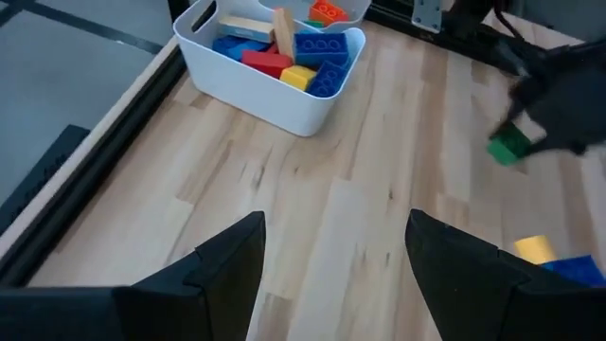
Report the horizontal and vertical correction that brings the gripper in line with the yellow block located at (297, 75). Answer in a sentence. Move the gripper 2.0 cm to the left and 4.2 cm up.
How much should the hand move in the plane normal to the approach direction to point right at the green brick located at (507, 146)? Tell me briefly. It's 22.5 cm to the right and 3.6 cm down.
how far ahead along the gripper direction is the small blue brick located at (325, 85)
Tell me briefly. I'd say 27.1 cm.
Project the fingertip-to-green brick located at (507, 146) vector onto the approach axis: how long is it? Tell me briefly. 24.8 cm in the pointing direction.
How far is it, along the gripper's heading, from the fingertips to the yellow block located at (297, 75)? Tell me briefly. Roughly 25.5 cm ahead of the tips.
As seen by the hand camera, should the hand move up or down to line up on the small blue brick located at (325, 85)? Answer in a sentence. Go up to aim at the small blue brick located at (325, 85).
